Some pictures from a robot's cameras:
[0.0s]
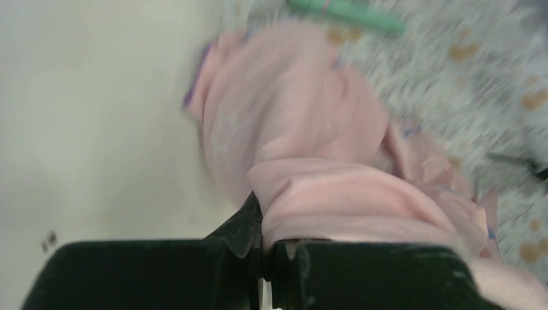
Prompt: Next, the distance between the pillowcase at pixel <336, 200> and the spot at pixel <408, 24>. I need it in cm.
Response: 60.1 centimeters

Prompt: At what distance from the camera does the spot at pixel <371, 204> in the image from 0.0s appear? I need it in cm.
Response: 11.4 centimeters

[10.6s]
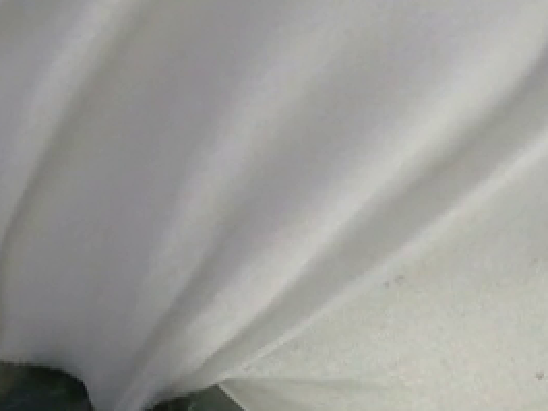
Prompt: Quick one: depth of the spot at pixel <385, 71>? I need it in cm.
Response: 13.1 centimeters

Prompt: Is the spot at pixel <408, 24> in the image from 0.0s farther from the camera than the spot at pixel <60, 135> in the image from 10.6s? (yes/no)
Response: yes

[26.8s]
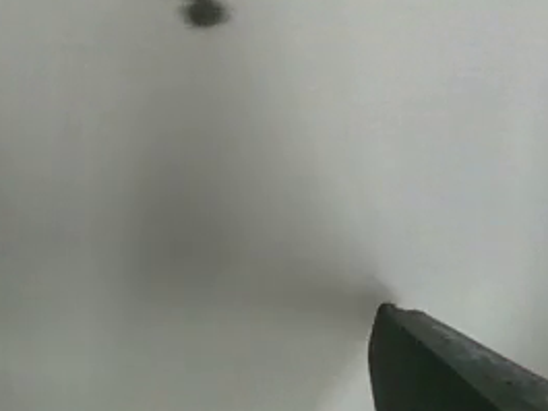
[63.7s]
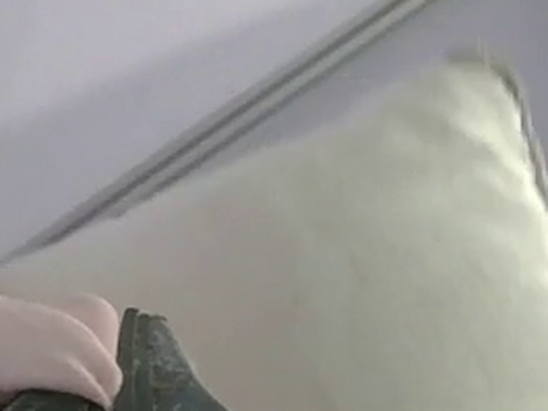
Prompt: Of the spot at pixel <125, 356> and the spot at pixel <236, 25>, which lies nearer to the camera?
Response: the spot at pixel <125, 356>

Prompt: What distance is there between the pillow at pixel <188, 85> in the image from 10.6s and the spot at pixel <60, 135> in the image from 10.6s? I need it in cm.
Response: 1.9 centimeters

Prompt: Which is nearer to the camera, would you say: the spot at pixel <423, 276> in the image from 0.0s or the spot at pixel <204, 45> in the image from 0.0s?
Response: the spot at pixel <423, 276> in the image from 0.0s

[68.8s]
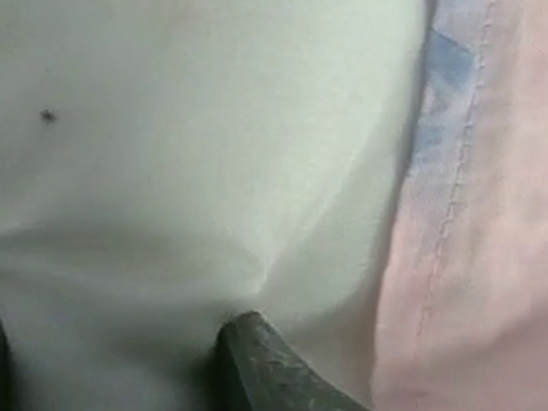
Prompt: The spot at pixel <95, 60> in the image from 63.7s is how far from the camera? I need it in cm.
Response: 75.6 centimeters

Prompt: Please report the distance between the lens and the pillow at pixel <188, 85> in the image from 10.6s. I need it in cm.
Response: 12.2 centimeters

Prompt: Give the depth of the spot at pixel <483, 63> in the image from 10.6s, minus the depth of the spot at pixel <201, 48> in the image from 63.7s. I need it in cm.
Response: -69.6 centimeters

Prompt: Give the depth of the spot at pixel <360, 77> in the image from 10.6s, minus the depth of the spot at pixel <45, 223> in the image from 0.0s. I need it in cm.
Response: -11.1 centimeters

